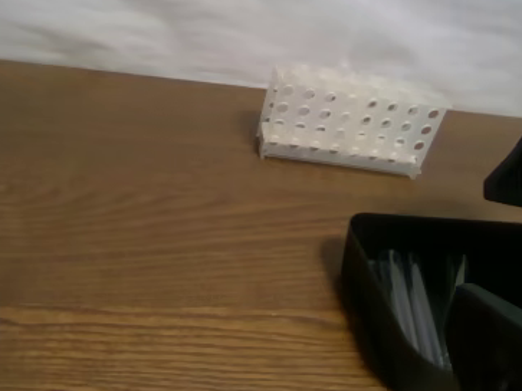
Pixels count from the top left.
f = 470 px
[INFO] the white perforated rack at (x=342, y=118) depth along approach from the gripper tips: 38.5 centimetres.
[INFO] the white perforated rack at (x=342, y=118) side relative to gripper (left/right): Right.
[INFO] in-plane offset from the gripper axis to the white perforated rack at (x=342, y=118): Right: 10.9 centimetres and down: 12.4 centimetres.
